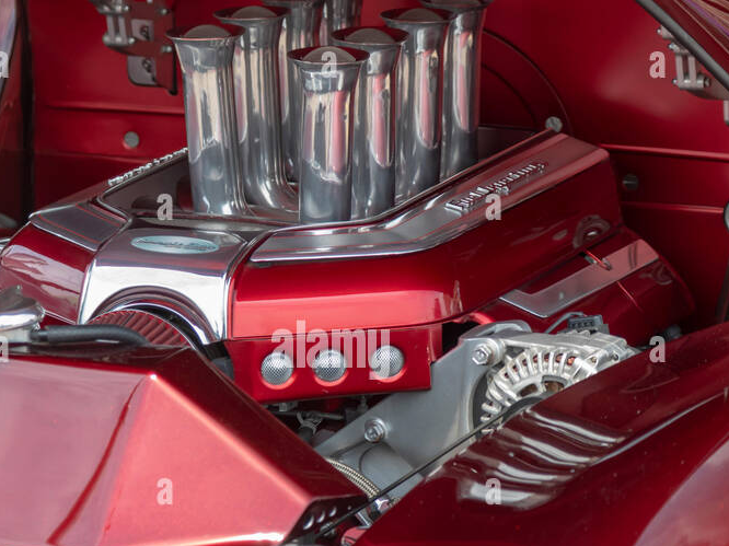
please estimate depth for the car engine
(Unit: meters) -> 2.09 metres
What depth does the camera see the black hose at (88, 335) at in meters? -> 1.85 metres
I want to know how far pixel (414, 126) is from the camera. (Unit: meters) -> 2.23 metres
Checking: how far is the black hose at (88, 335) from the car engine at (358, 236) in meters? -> 0.34 metres
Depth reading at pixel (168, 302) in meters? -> 2.08 metres
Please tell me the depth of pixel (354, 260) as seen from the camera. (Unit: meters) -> 2.05 metres
